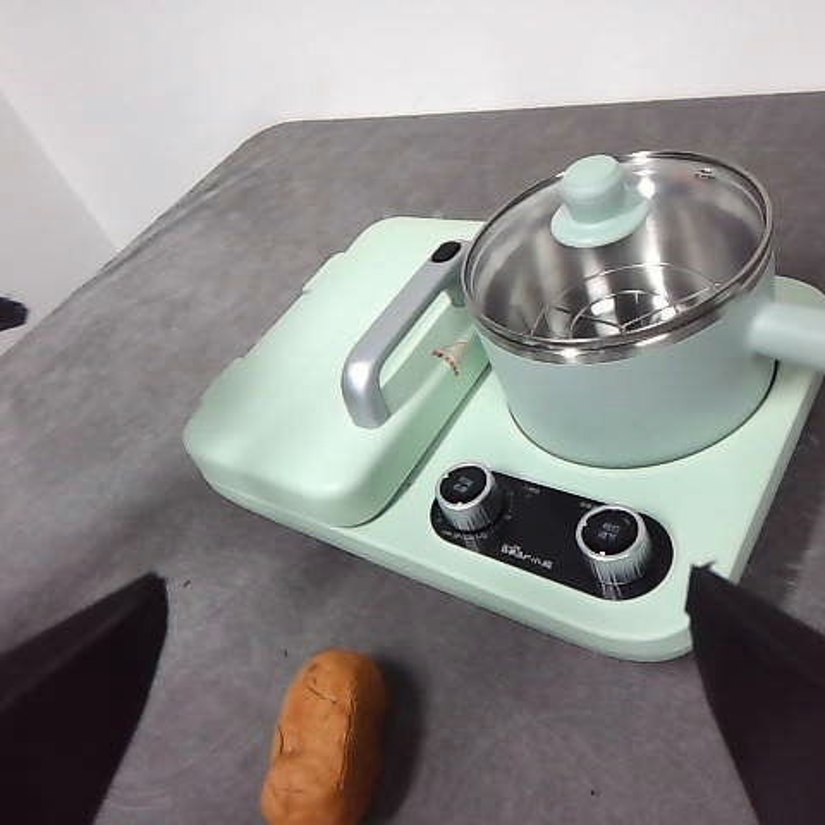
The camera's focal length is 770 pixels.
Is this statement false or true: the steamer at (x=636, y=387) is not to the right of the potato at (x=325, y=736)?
False

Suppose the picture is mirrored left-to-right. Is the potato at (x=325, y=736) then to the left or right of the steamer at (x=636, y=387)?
Right

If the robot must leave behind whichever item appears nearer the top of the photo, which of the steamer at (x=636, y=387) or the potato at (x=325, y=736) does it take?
The potato

